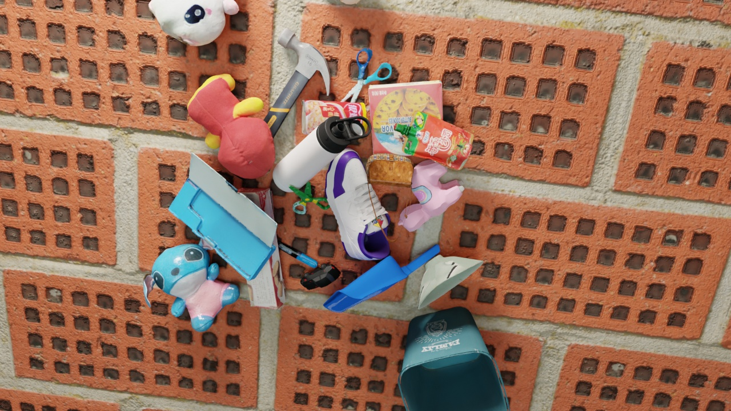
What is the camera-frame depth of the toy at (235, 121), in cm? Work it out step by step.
Edges: (205, 82), (269, 171)
Actual size across the line of sight ≈ 21.5 cm
Size in pixels = √((269 − 205)² + (171 − 82)²) = 110 px
Focal length ≈ 520 px
Distance = focal length × actual size ÷ size in pixels = 520 × 21.5 ÷ 110 = 101.6 cm
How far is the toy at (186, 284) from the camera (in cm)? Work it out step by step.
Edges: (156, 259), (215, 318)
Actual size across the line of sight ≈ 18.6 cm
Size in pixels = √((215 − 156)² + (318 − 259)²) = 83 px
Distance = focal length × actual size ÷ size in pixels = 520 × 18.6 ÷ 83 = 116.5 cm
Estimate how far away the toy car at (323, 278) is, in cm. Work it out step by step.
Edges: (303, 286), (337, 268)
Actual size across the line of sight ≈ 8.5 cm
Size in pixels = √((337 − 303)² + (286 − 268)²) = 38 px
Distance = focal length × actual size ÷ size in pixels = 520 × 8.5 ÷ 38 = 116.3 cm
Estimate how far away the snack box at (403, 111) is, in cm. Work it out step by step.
Edges: (405, 82), (405, 155)
Actual size across the line of sight ≈ 14.6 cm
Size in pixels = 155 − 82 = 73 px
Distance = focal length × actual size ÷ size in pixels = 520 × 14.6 ÷ 73 = 104.0 cm
